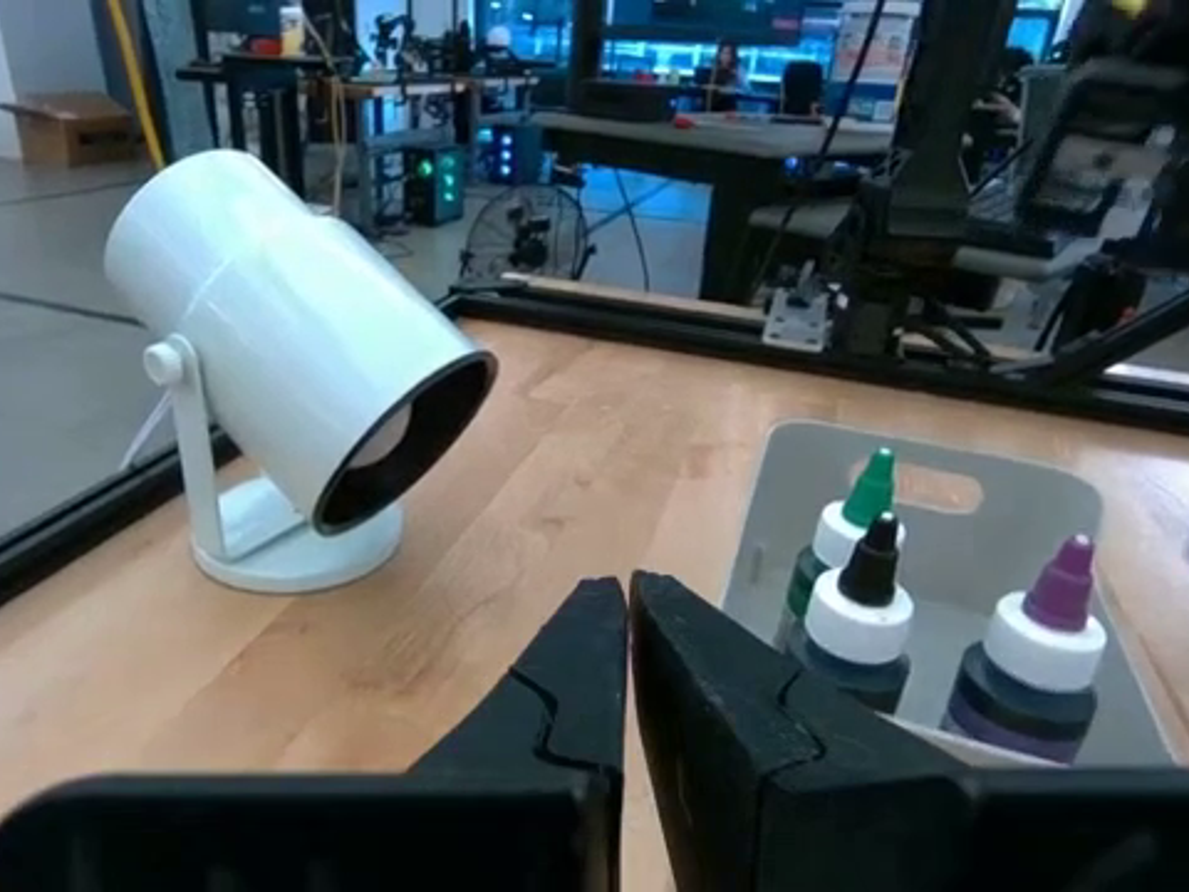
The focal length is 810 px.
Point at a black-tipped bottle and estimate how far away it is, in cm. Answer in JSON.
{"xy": [860, 605], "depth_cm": 22.9}
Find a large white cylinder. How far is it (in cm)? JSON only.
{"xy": [348, 382], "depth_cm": 31.6}
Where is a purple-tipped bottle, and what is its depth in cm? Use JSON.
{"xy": [1024, 702], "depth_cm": 22.1}
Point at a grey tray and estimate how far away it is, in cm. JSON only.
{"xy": [1036, 509], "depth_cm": 35.9}
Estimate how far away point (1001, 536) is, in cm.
37.3
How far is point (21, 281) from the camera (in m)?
3.487
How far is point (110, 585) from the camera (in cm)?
37.6
